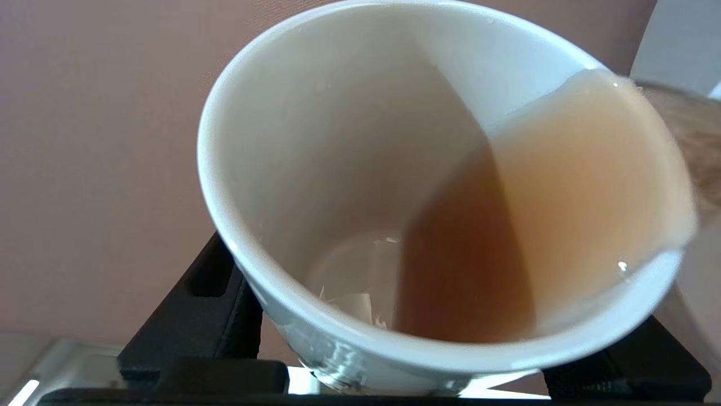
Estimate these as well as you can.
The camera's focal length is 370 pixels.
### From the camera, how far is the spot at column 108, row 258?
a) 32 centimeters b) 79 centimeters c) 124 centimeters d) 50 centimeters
a) 32 centimeters

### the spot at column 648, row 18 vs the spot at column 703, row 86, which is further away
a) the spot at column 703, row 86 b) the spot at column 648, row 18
b) the spot at column 648, row 18

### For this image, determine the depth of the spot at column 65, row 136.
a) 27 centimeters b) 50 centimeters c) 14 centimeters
a) 27 centimeters

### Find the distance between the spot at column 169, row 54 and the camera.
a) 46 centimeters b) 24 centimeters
b) 24 centimeters

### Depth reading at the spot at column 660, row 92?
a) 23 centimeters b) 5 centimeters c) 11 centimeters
a) 23 centimeters

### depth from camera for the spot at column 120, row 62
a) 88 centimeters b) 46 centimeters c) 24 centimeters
c) 24 centimeters

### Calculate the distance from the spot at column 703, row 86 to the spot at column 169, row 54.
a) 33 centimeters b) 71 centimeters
a) 33 centimeters

